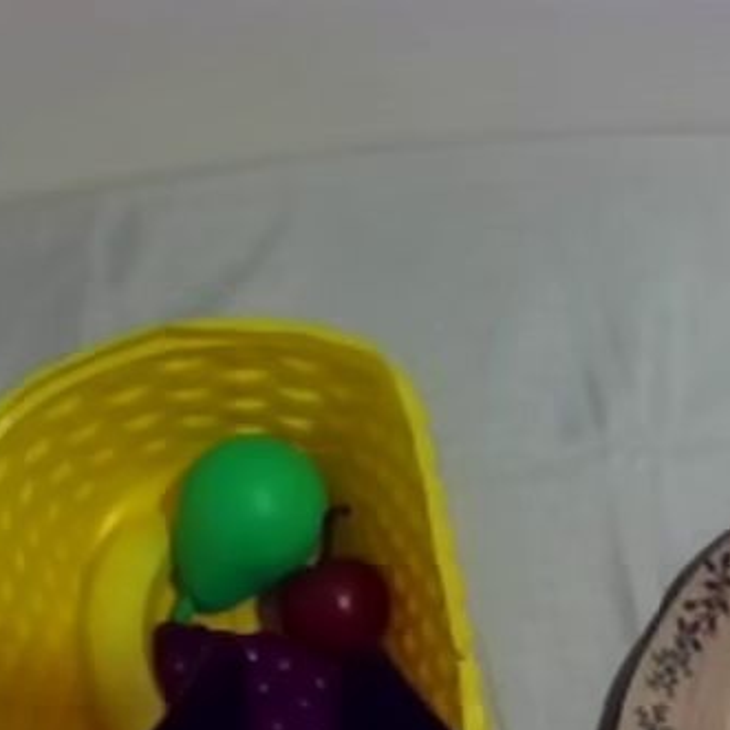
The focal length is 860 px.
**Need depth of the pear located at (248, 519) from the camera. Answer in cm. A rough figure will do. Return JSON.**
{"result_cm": 37}

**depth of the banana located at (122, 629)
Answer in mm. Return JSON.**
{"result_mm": 391}

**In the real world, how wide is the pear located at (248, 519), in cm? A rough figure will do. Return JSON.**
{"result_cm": 7}

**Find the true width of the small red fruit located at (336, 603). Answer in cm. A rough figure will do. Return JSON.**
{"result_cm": 5}

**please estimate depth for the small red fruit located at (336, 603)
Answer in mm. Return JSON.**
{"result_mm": 361}

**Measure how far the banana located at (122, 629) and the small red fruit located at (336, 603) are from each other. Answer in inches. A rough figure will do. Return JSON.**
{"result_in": 4}

